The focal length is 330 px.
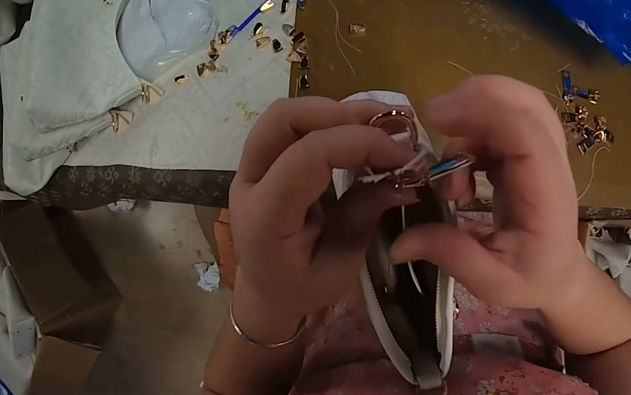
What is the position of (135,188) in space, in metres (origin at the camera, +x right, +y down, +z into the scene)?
(-0.237, -0.014, 0.388)

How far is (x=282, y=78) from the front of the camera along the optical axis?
0.342 metres

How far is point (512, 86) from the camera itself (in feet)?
0.343

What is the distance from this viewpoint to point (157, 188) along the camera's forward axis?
1.250 ft

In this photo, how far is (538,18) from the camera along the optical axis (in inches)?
11.20

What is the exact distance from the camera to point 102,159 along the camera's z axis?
379 mm

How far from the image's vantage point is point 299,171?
11.9 cm

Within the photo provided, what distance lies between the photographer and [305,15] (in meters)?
0.335

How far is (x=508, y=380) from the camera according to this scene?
17.5 cm

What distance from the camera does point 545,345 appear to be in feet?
0.854
